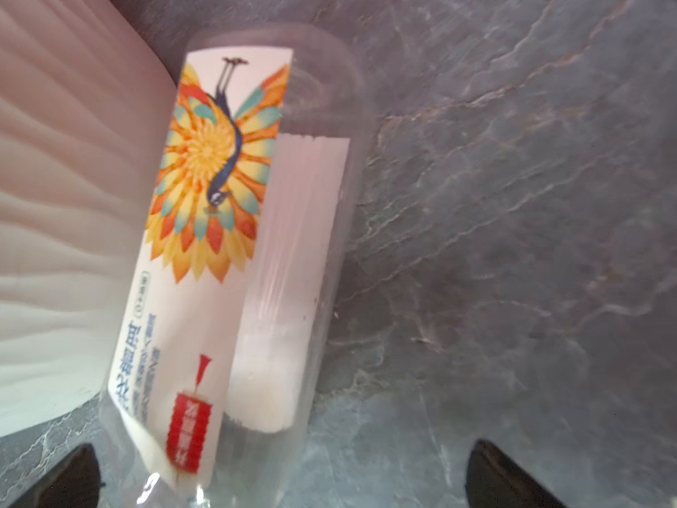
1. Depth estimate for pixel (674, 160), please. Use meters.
0.142 m
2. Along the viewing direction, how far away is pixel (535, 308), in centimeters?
14.3 cm
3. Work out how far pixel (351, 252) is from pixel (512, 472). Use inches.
3.5 in
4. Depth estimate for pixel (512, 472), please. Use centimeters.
8.6 cm
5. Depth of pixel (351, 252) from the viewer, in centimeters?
15.8 cm
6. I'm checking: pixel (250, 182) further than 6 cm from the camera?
Yes
